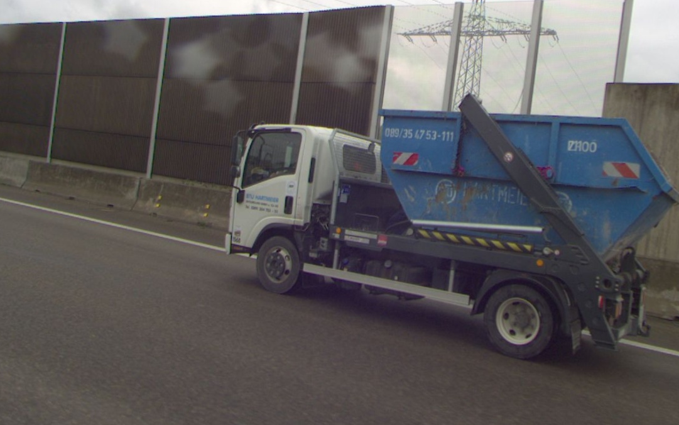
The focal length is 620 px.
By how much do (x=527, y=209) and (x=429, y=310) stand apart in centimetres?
248

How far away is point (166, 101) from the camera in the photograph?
69.7 feet

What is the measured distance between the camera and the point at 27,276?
729 centimetres

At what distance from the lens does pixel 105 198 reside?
19913mm

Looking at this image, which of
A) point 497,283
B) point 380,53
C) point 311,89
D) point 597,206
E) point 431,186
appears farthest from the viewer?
point 311,89

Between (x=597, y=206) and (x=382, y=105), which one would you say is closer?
(x=597, y=206)

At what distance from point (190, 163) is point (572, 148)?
15.9 meters

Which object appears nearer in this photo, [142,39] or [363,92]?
[363,92]

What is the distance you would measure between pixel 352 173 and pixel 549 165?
247 cm

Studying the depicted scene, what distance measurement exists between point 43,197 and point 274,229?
43.9 ft

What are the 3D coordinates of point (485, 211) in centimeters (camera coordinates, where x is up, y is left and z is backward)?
(1, -164, -687)

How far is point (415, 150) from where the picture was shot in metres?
9.10

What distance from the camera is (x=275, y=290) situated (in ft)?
27.9

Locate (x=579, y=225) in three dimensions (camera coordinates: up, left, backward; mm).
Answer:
(-128, -2495, -6313)

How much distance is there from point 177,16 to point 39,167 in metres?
7.08

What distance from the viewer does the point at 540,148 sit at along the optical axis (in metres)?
6.37

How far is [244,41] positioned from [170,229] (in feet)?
23.8

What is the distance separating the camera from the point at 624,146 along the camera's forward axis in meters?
6.08

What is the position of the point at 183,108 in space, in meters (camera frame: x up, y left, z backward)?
(3.31, 5.12, -20.67)

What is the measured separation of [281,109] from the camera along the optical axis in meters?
18.4

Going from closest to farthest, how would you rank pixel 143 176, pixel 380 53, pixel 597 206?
1. pixel 597 206
2. pixel 380 53
3. pixel 143 176

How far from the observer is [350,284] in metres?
7.88

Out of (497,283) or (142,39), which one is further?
(142,39)
